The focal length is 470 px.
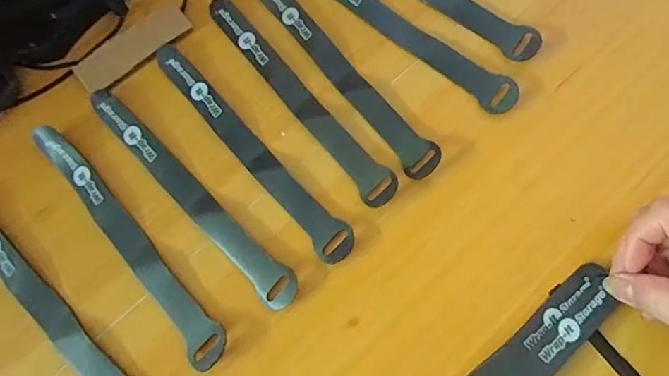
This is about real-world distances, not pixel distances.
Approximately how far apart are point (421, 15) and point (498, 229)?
163 millimetres

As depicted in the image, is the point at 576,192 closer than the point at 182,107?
Yes

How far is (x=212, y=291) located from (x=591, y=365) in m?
0.237

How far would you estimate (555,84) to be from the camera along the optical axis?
310mm

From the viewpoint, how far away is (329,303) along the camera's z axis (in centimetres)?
30.0

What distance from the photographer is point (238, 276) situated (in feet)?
1.030

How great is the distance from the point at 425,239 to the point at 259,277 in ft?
0.355

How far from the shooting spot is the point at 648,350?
0.270m

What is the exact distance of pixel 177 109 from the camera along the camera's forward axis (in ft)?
1.113

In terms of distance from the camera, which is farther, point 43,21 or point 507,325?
point 43,21

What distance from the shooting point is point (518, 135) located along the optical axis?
306 millimetres

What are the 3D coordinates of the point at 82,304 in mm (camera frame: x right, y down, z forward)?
(-157, 72, 324)

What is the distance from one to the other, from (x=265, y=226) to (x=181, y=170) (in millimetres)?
72

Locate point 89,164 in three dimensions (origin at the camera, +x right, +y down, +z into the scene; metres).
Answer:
(-0.164, -0.017, 0.339)

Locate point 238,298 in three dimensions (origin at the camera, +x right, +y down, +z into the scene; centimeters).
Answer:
(-5.8, 6.8, 30.9)

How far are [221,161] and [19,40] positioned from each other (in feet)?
0.559

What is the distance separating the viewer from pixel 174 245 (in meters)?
0.324

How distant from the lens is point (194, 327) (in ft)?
1.011

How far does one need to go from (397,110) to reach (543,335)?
168 mm

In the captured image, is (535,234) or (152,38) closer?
(535,234)

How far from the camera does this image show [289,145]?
326 mm
